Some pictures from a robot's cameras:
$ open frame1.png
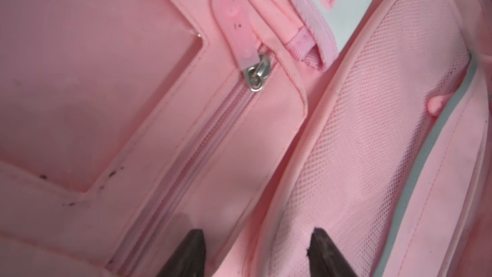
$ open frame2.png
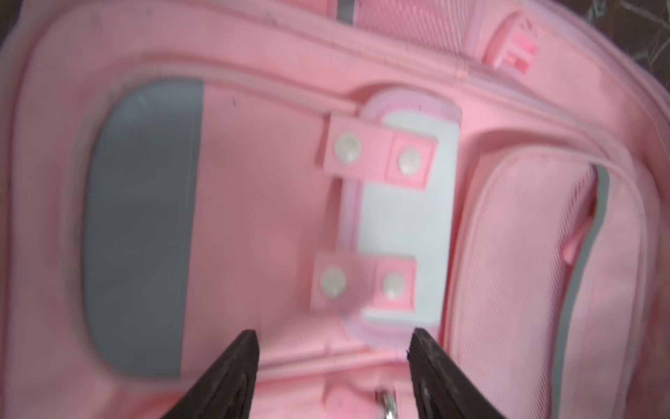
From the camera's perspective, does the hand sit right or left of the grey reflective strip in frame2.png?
right
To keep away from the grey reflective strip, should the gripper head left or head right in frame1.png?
left
